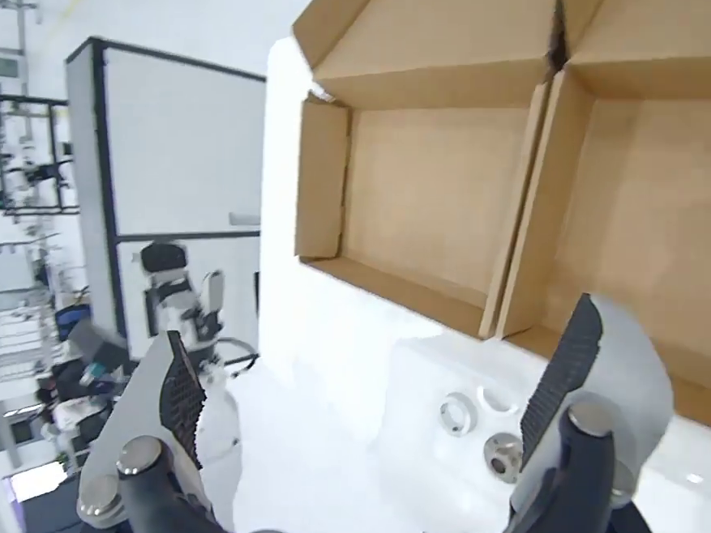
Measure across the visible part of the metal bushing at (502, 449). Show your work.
True size ≈ 5.2 cm
Edge pixels: (502, 432), (502, 481)
Size in the image = 481 - 432 = 49 px
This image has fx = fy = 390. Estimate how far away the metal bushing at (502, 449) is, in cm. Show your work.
Distance from the camera = focal length · true size / size in the image = 390 · 5.2 / 49 = 41.4 cm
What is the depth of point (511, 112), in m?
0.36
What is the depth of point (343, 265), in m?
0.54
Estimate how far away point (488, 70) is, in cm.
32.5
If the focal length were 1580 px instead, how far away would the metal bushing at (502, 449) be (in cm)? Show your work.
Distance from the camera = focal length · true size / size in the image = 1580 · 5.2 / 49 = 167.7 cm
